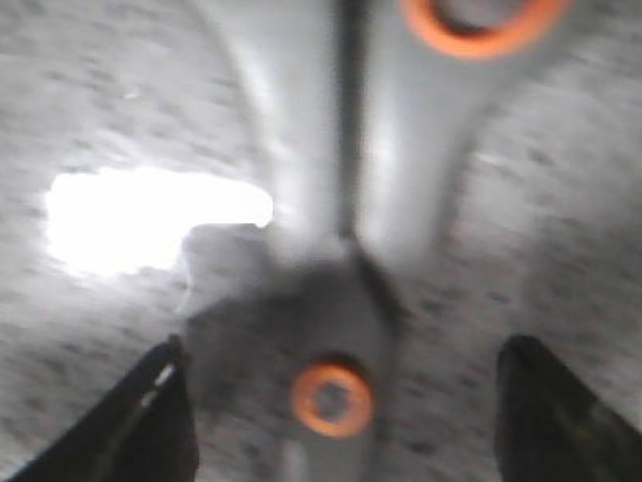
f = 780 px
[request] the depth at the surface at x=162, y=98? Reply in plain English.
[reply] The camera is 125 millimetres from the surface at x=162, y=98.
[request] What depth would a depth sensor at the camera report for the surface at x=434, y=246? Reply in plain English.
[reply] 127 millimetres.
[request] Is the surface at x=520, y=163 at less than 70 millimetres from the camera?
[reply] no
